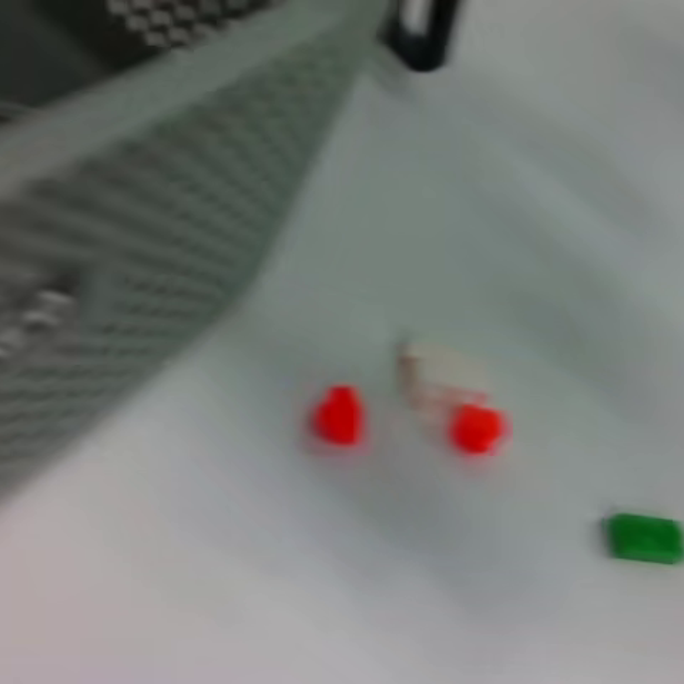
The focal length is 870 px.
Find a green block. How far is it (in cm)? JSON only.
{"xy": [636, 537], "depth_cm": 33.5}
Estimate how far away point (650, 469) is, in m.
0.366
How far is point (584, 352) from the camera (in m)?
0.391
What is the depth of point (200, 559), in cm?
27.3
